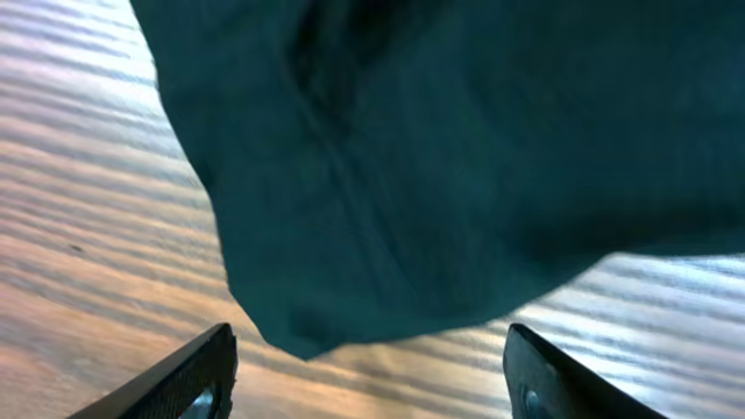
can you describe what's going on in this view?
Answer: a dark teal-green piece of fabric is spread over a wooden surface with a striped grain. two dark gripper fingers poke in from the bottom edge, one on each side of the fabric's lower corner. the image is a bit blurry and light is reflecting off the wood.
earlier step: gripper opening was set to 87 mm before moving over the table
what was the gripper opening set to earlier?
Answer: it was set to 87 mm.
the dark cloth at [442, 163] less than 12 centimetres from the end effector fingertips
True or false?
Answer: True
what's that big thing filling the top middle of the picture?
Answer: a dark green cloth
